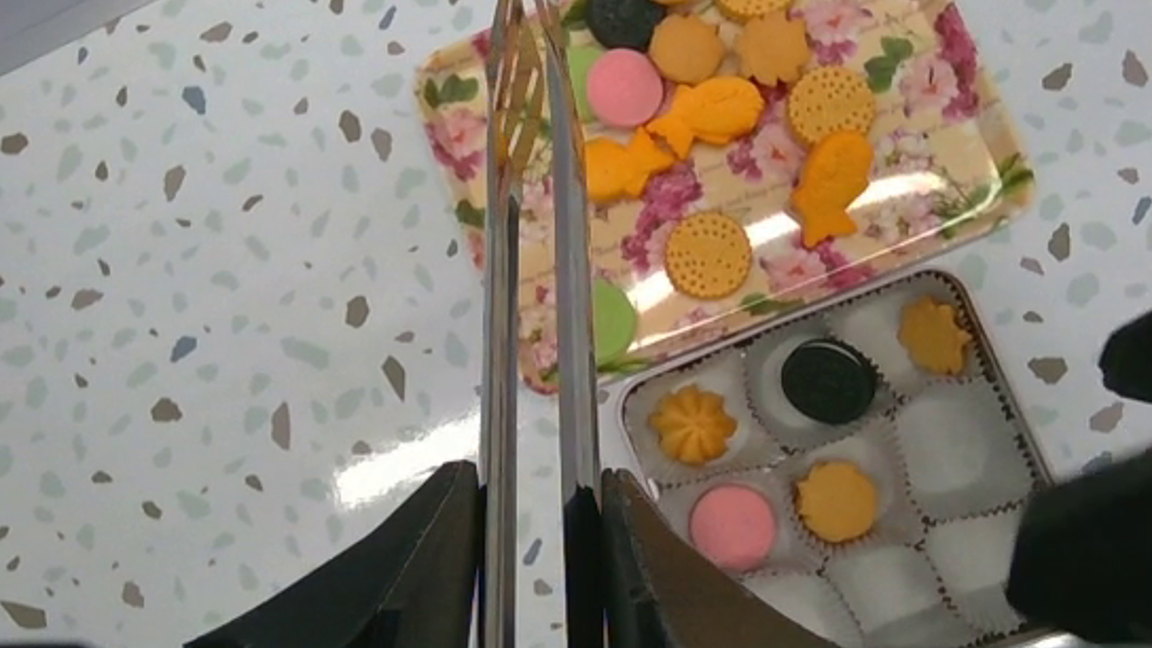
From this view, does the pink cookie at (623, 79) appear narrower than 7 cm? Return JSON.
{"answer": true}
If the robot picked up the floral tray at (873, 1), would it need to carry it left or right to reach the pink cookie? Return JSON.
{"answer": "left"}
